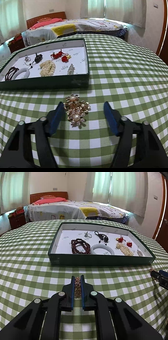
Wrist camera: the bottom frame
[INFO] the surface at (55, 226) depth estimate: 36 centimeters
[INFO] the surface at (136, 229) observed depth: 144 centimeters
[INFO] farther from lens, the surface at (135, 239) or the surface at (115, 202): The surface at (115, 202)
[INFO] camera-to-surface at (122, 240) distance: 31 centimeters
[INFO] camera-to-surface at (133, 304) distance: 11 centimeters
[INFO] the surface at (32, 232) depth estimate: 30 centimeters
